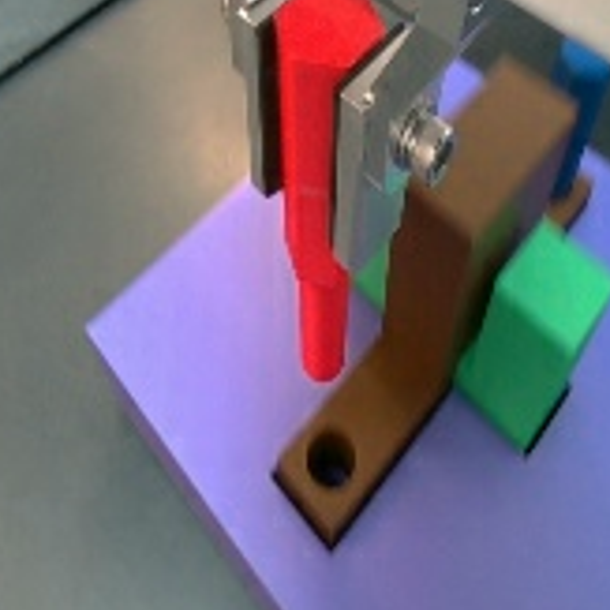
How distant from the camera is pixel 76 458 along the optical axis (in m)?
0.289

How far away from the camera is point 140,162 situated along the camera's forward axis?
380mm

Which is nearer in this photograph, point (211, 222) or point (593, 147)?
point (211, 222)

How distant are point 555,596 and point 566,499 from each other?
0.094ft

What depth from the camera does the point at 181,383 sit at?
24.5 cm

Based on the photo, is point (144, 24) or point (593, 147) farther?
point (144, 24)

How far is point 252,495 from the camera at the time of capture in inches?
8.80

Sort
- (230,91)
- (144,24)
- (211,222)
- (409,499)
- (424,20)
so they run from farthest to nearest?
(144,24) > (230,91) > (211,222) > (409,499) > (424,20)

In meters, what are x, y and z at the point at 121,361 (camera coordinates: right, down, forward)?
(-0.080, 0.018, 0.251)

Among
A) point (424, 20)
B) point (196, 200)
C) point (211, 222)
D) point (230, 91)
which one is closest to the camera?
point (424, 20)

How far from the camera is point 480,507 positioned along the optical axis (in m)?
0.219

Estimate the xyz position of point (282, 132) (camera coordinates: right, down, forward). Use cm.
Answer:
(-0.6, -3.2, 14.4)

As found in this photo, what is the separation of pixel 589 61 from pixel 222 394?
176mm

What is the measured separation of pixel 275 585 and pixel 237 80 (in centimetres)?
28.5

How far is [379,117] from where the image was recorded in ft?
0.379

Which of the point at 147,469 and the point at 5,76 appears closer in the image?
the point at 147,469

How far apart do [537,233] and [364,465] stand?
8.7 centimetres

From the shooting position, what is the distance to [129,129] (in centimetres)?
39.4

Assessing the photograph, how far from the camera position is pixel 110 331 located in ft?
0.847

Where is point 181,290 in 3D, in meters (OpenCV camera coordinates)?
(-0.057, -0.005, 0.267)

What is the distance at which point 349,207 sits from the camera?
0.439ft

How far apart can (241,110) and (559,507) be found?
27.6 centimetres

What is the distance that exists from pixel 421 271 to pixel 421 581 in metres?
0.083
